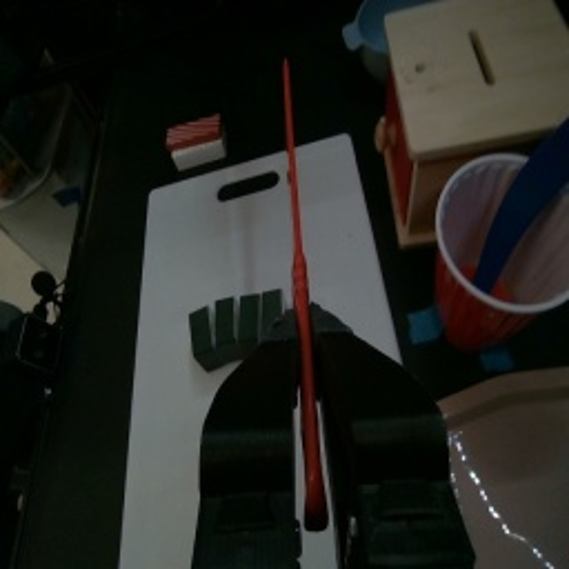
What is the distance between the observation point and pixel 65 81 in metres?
0.662

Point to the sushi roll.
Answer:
(263, 325)

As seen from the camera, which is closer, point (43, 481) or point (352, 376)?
point (352, 376)

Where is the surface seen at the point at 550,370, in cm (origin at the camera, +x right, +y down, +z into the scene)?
(22.0, 5.3, 28.7)

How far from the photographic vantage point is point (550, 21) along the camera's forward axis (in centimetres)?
30.8

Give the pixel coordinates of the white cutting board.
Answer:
(212,258)

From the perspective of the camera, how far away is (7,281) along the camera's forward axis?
1478 mm

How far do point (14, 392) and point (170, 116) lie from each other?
13.92 inches

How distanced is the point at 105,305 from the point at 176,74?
1.107 feet

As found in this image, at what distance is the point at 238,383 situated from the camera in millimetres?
88

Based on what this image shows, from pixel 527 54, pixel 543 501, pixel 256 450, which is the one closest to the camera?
pixel 256 450

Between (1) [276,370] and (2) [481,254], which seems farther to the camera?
(2) [481,254]

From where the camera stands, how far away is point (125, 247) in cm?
45.4

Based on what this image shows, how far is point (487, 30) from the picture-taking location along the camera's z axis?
31.9 centimetres

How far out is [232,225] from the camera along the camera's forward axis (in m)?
0.431

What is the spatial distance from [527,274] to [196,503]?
1.046 feet

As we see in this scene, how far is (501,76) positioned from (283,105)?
0.941 feet

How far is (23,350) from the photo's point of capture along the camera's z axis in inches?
14.70

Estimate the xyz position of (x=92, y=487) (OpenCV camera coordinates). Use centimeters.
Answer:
(-18.9, 14.8, 33.5)
